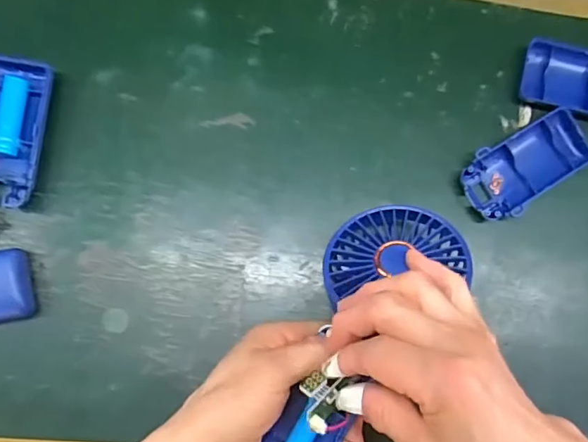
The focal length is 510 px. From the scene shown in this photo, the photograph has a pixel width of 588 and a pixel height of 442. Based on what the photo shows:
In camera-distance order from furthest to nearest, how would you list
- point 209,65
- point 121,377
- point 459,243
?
point 209,65 > point 121,377 > point 459,243

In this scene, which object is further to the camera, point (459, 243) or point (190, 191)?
point (190, 191)

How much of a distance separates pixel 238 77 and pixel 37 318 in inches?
8.24

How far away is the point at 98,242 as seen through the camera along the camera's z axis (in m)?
0.355

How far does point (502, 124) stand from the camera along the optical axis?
361mm

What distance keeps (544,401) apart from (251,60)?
1.050 ft

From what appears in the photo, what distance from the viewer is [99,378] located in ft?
1.126

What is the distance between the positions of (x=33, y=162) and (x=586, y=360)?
398 mm

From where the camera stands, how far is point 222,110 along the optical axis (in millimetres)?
372

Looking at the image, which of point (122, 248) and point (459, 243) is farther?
point (122, 248)

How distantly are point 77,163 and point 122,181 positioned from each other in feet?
0.104

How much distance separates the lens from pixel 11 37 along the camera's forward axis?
0.393 meters

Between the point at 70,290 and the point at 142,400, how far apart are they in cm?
8.6

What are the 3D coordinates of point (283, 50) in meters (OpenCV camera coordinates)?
(-0.004, -0.119, 0.378)

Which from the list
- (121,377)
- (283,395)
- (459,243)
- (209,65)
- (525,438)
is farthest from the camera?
(209,65)

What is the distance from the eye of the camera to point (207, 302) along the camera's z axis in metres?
0.346

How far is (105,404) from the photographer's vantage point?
340mm

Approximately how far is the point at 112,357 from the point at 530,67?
1.165ft

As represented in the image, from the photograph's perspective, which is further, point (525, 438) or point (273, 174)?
point (273, 174)

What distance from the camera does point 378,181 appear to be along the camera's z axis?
36.1 centimetres

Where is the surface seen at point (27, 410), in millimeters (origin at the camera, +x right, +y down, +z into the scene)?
(-172, 126, 346)

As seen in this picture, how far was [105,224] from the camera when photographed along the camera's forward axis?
35.7cm

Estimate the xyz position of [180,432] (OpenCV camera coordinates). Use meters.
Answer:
(-0.056, 0.108, 0.258)
